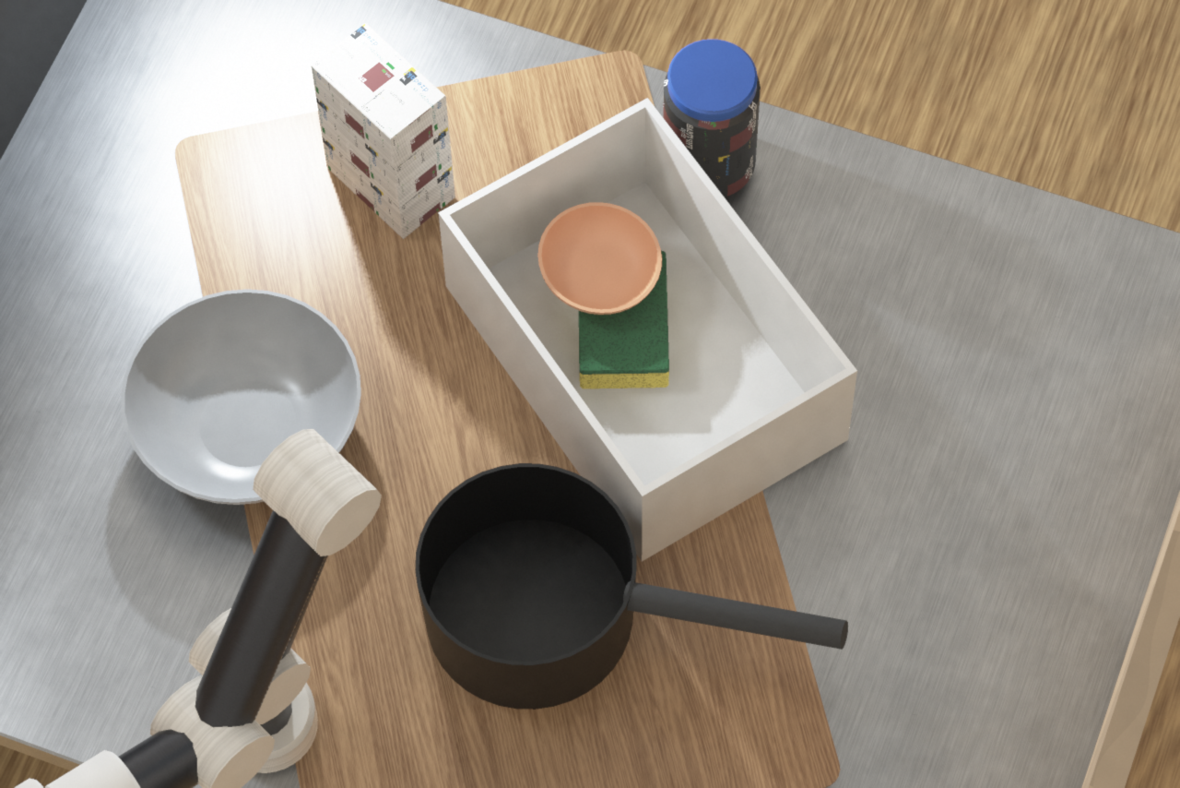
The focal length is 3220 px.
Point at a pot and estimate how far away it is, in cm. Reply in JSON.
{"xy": [554, 589], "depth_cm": 255.9}
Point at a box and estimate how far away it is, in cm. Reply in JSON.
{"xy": [384, 130], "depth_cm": 257.7}
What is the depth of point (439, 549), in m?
2.541
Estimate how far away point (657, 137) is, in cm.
264.2
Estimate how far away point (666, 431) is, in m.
2.624
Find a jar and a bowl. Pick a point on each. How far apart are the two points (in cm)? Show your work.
Jar: at (715, 110), depth ≈ 260.9 cm
Bowl: at (236, 389), depth ≈ 264.5 cm
Gap in the image plane ≈ 45.2 cm
Depth gap = 264.5 - 260.9 = 3.6 cm
Straight-line distance = √(gap in the image plane² + depth gap²) = √(45.2² + 3.6²) = 45.3 cm
